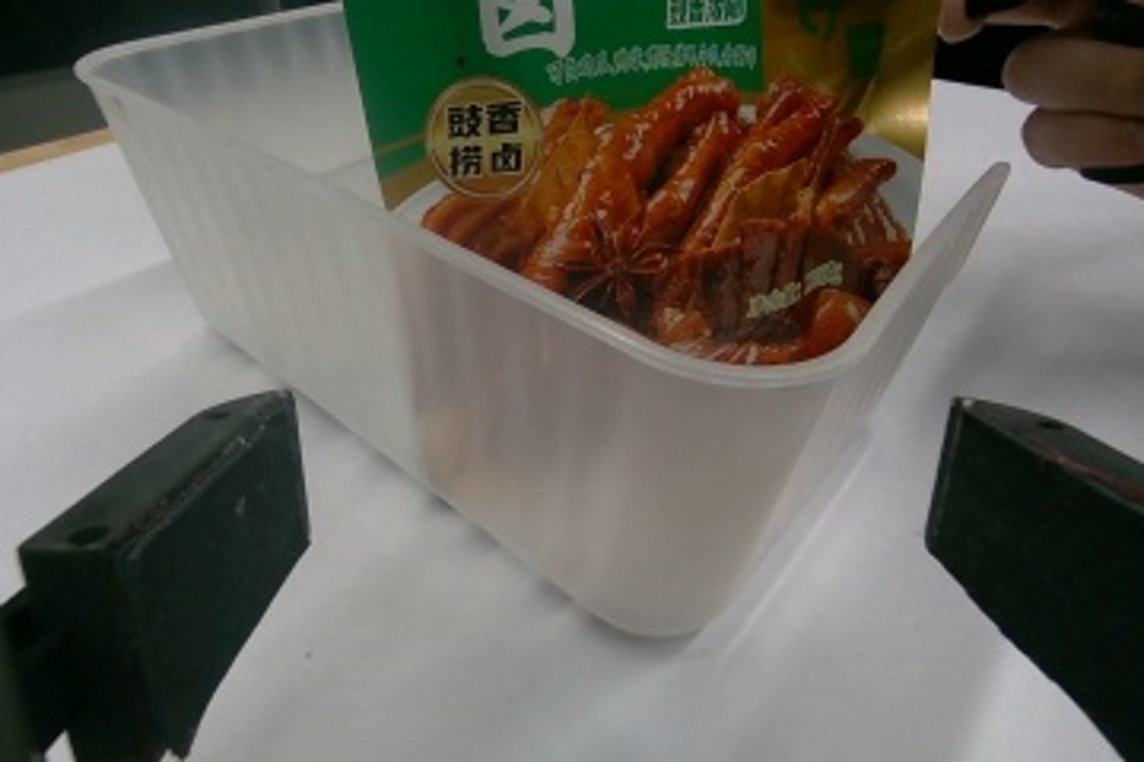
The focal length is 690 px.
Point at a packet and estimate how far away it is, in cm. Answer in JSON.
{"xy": [662, 150], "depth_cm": 17.7}
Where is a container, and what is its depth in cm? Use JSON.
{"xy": [633, 458], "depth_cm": 12.8}
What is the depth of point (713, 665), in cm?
16.6
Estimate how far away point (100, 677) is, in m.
0.062
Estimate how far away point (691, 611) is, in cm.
15.9
